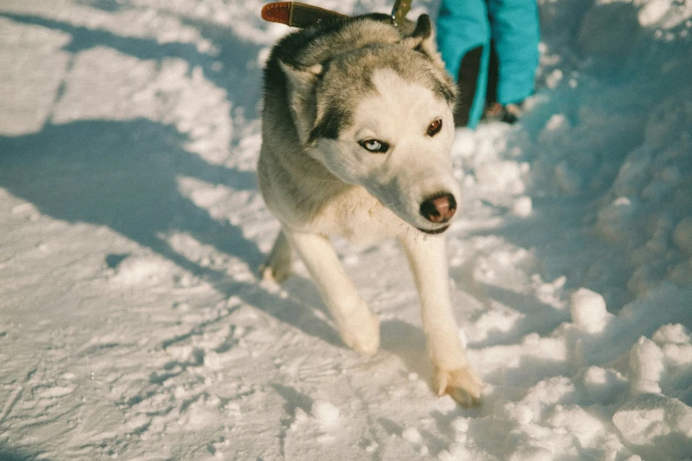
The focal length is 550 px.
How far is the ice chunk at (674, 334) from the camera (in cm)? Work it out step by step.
Opposite edges: (651, 338), (691, 335)
Real span ≈ 17.7 cm
Span in pixels = √((691 - 651)² + (338 - 335)²) = 40 px
Distance from the camera = focal length × real span / span in pixels = 550 × 17.7 / 40 = 243.4 cm
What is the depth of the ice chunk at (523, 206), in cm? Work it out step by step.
Opposite edges: (522, 195), (522, 217)
Real span ≈ 14.3 cm
Span in pixels = 217 - 195 = 22 px
Distance from the camera = focal length × real span / span in pixels = 550 × 14.3 / 22 = 357.5 cm
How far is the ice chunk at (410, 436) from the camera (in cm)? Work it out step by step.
Opposite edges: (401, 435), (421, 435)
Real span ≈ 8.0 cm
Span in pixels = 421 - 401 = 20 px
Distance from the camera = focal length × real span / span in pixels = 550 × 8.0 / 20 = 220.0 cm
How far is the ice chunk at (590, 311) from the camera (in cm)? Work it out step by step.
Opposite edges: (590, 289), (590, 334)
Real span ≈ 21.2 cm
Span in pixels = 334 - 289 = 45 px
Distance from the camera = focal length × real span / span in pixels = 550 × 21.2 / 45 = 259.1 cm
